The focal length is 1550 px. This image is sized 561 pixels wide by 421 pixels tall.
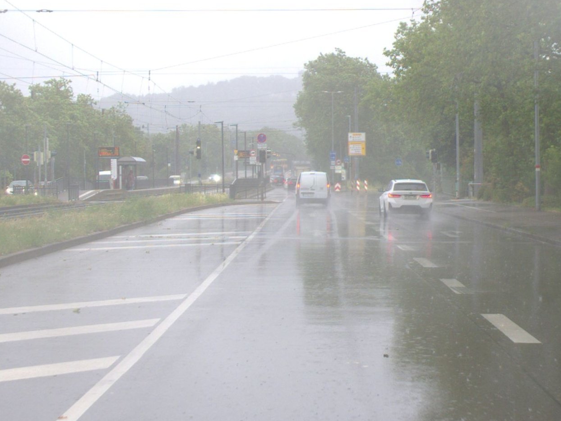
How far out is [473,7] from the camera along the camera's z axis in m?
18.5

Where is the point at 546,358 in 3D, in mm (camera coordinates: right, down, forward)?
(3173, 1750, 18352)

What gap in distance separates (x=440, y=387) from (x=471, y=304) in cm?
106

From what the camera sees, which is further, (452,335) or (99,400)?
(452,335)

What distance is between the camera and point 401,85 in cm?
1858

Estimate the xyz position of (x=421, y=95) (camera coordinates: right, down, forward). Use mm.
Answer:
(1703, -1373, 18600)

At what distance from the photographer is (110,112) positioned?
18.5 m

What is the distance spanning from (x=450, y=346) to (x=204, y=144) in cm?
382

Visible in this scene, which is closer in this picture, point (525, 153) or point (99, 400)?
point (99, 400)

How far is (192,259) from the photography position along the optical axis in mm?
18897

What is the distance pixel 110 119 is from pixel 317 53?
266 cm

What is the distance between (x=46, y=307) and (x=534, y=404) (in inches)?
231

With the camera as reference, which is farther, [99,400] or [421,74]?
[421,74]

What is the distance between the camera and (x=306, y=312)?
18488mm

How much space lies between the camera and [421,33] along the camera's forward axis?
18.5 metres

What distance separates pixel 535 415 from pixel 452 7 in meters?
4.95

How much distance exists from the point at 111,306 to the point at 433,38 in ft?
16.3

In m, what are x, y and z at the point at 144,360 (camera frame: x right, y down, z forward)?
(-1.14, 1.24, 12.98)

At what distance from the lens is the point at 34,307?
1908 centimetres

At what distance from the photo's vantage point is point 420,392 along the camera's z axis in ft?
61.4

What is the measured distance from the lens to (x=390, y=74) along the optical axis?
18.6 metres
